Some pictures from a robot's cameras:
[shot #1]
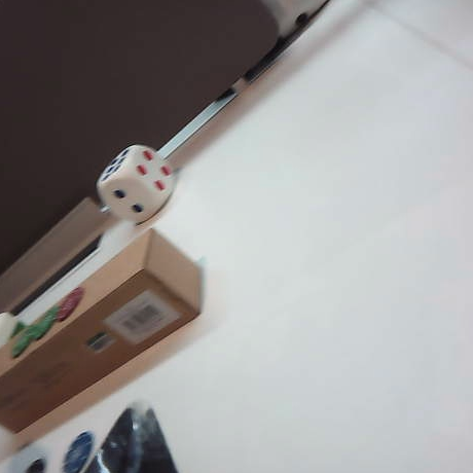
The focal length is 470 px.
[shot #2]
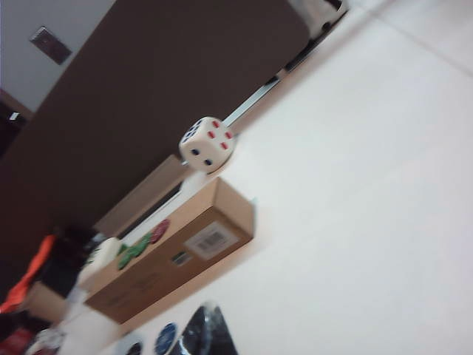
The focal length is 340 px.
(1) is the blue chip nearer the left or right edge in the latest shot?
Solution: left
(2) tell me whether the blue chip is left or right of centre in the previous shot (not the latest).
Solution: left
